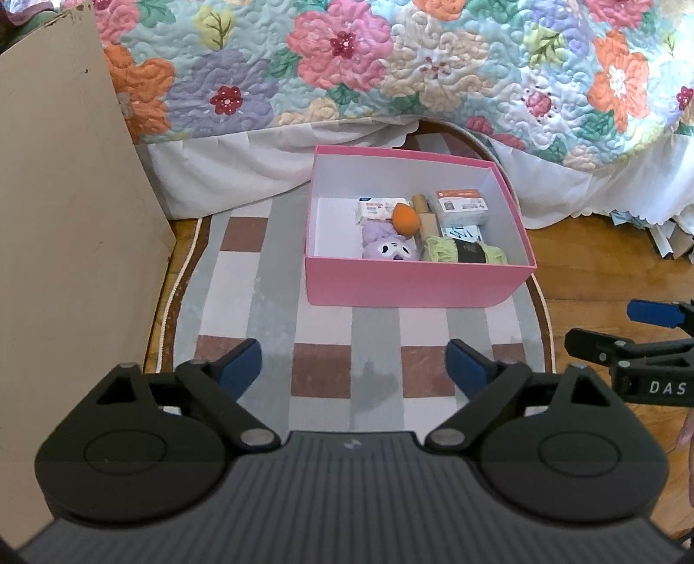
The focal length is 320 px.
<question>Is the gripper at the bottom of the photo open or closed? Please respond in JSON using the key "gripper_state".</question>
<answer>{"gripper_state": "open"}</answer>
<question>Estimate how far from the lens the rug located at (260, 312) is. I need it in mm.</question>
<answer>407 millimeters</answer>
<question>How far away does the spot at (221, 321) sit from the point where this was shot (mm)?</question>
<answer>389 millimeters</answer>
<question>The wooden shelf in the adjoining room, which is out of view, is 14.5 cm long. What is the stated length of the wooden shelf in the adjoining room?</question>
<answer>It is 14.5 cm.</answer>
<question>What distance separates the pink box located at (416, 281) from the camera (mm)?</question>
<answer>368 millimeters</answer>
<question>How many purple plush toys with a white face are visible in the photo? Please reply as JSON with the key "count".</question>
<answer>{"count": 1}</answer>
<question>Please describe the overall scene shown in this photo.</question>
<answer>A pink box holding several small items, including a purple plush toy and a bundle of green yarn-like material, rests on a striped rug over a wooden floor. A floral quilt hangs down behind it, and a beige panel stands on the left. A black gripper is visible in the foreground, with part of another black device at the right edge.</answer>
